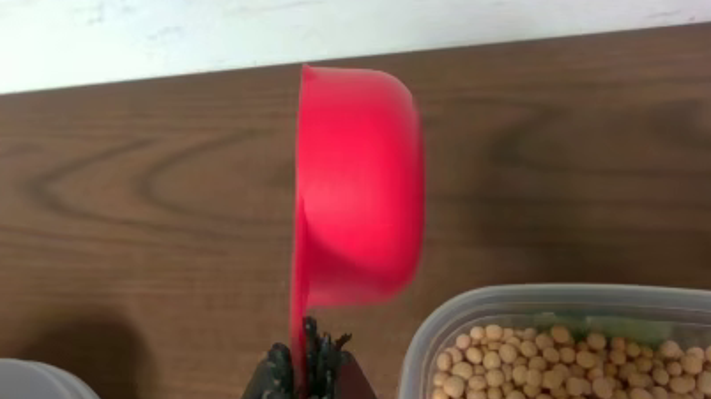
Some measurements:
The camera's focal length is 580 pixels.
Which would the camera see as farther away: the surface at (453, 301) or the surface at (420, 13)?
the surface at (420, 13)
Am I right that the surface at (457, 378) is closer to the camera than the surface at (183, 203), or not? (yes/no)
yes
Given 200 millimetres, is the surface at (276, 262) nearer the camera than that? (yes/no)
no
Need depth of the surface at (183, 283) from the camera. No need to be exact.
343 millimetres
